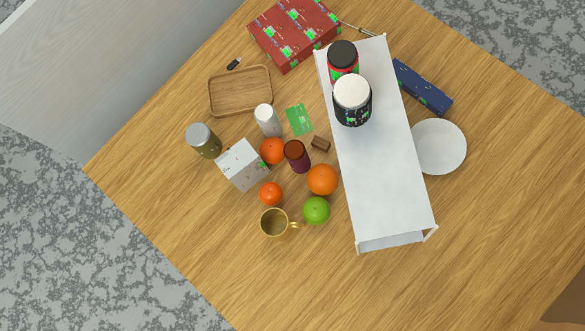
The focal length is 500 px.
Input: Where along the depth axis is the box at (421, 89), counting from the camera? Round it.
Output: Depth: 1.3m.
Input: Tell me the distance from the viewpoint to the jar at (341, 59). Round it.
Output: It's 1.0m away.
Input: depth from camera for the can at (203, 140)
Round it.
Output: Somewhere near 1.2m.
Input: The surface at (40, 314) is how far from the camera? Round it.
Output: It's about 2.0m away.
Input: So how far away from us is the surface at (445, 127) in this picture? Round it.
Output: Roughly 1.3m.
